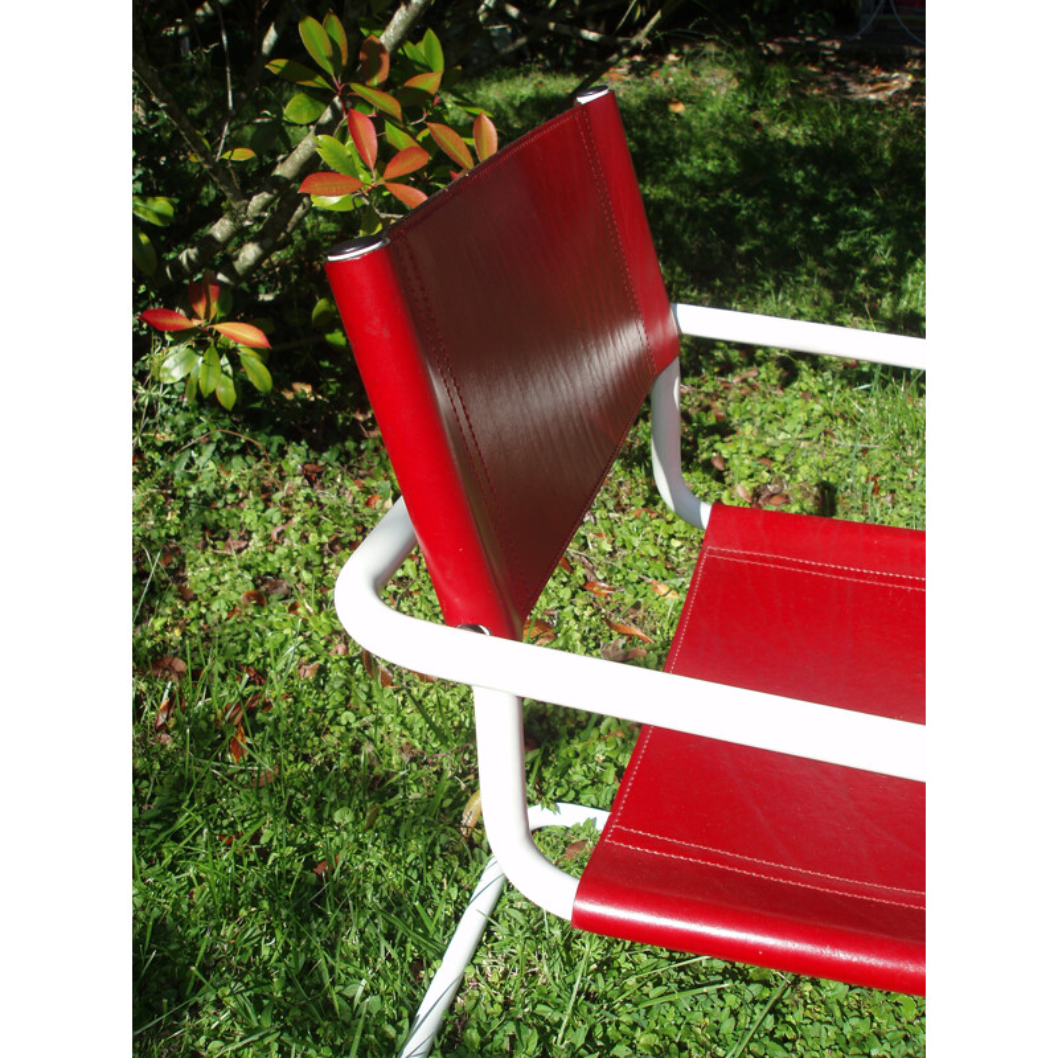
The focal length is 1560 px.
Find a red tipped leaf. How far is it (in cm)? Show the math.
Pixel: (329, 184)
Edges: (298, 188), (363, 184)
Size in the image = sqrt((363 - 298)^2 + (188 - 184)^2) = 65 px
Actual size ≈ 6.3 cm
Distance from the camera = focal length * actual size / size in the image = 1560 * 6.3 / 65 = 151.2 cm
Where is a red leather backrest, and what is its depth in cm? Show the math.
Pixel: (509, 355)
Edges: (462, 620), (553, 121)
Size in the image = sqrt((553 - 462)^2 + (620 - 121)^2) = 507 px
Actual size ≈ 37.0 cm
Distance from the camera = focal length * actual size / size in the image = 1560 * 37.0 / 507 = 113.8 cm
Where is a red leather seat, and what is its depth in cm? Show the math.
Pixel: (763, 804)
Edges: (747, 959), (823, 519)
Size in the image = sqrt((823 - 747)^2 + (959 - 519)^2) = 447 px
Actual size ≈ 35.0 cm
Distance from the camera = focal length * actual size / size in the image = 1560 * 35.0 / 447 = 122.1 cm
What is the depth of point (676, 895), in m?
1.116
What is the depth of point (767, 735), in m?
0.977
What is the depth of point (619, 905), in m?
1.111
